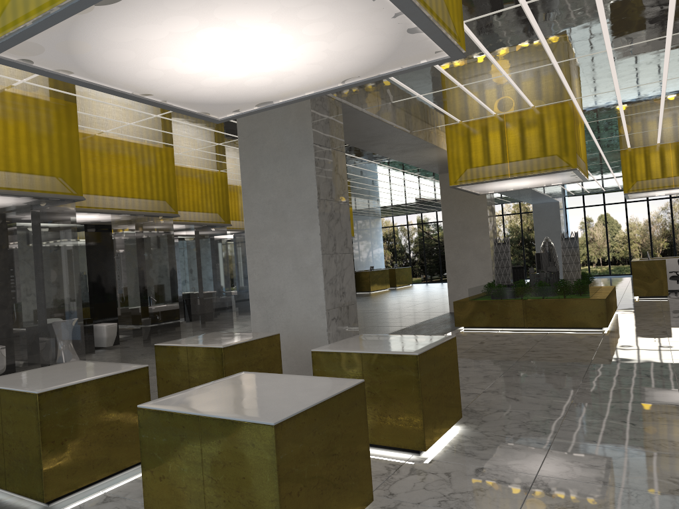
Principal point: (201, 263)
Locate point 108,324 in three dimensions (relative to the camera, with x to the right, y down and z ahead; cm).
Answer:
(-286, 187, 1726)

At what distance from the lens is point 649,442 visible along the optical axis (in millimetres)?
6188

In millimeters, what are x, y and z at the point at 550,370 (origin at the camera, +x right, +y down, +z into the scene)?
(6240, 1934, 10159)

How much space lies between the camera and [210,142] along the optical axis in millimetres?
16332

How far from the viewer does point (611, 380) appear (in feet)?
30.0

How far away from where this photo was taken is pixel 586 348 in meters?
12.1

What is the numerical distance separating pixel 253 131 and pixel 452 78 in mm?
4703

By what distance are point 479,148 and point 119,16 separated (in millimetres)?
14177

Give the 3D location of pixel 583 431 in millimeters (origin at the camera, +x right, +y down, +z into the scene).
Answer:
(4517, 1995, 6716)

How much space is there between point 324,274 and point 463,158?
838cm

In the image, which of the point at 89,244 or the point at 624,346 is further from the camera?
the point at 89,244

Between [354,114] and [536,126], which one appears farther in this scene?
[536,126]

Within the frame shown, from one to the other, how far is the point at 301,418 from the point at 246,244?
723 centimetres

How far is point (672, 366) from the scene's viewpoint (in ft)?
32.4

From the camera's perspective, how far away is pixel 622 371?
9718mm

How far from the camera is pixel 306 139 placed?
10235mm

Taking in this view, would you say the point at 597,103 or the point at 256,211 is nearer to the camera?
the point at 256,211

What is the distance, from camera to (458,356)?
39.9 ft

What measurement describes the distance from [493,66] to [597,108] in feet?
20.8

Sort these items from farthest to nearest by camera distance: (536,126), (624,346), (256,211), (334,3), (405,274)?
(405,274)
(536,126)
(624,346)
(256,211)
(334,3)

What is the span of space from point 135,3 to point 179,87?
6.31 feet

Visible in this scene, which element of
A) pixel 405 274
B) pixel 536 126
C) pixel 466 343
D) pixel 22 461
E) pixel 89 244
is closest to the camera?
pixel 22 461

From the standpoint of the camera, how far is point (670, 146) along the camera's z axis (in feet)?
70.5
